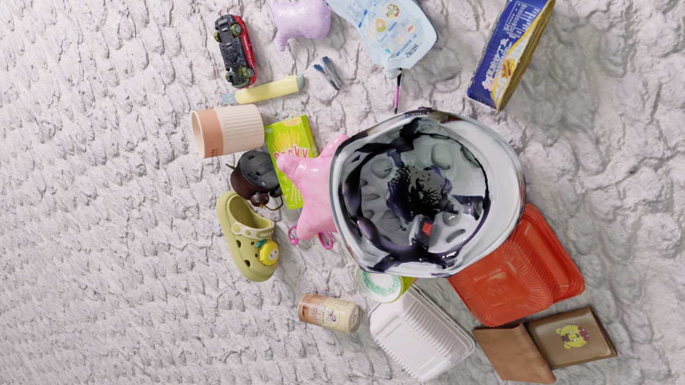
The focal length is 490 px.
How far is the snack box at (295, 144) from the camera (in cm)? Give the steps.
Edge pixels: (273, 123), (301, 208)
Physical size ~ 15.7 cm
Size in the image = sqrt((301 - 273)**2 + (208 - 123)**2) = 89 px
Distance = focal length * physical size / size in the image = 490 * 15.7 / 89 = 86.4 cm
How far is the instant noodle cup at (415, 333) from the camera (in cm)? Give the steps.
Edge pixels: (378, 303), (448, 370)
Physical size ~ 17.1 cm
Size in the image = sqrt((448 - 378)**2 + (370 - 303)**2) = 97 px
Distance = focal length * physical size / size in the image = 490 * 17.1 / 97 = 86.4 cm
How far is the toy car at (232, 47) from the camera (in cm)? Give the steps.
Edge pixels: (225, 14), (245, 87)
Physical size ~ 12.8 cm
Size in the image = sqrt((245 - 225)**2 + (87 - 14)**2) = 76 px
Distance = focal length * physical size / size in the image = 490 * 12.8 / 76 = 82.5 cm
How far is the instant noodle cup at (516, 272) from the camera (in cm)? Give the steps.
Edge pixels: (468, 309), (561, 243)
Physical size ~ 16.9 cm
Size in the image = sqrt((561 - 468)**2 + (309 - 243)**2) = 114 px
Distance = focal length * physical size / size in the image = 490 * 16.9 / 114 = 72.6 cm
